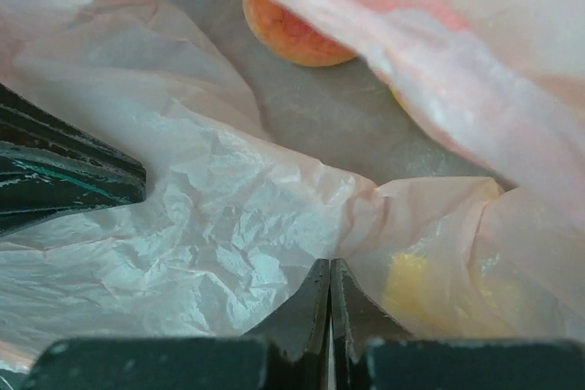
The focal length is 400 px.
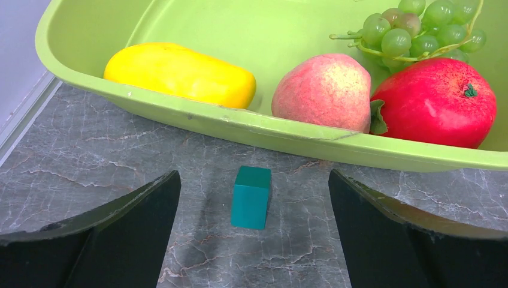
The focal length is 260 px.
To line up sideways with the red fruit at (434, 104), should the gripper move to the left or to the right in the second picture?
Right.
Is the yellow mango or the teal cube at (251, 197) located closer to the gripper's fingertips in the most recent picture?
The teal cube.
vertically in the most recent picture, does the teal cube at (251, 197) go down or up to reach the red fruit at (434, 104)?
Up.
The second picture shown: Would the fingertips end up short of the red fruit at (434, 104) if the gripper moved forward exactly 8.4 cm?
No.
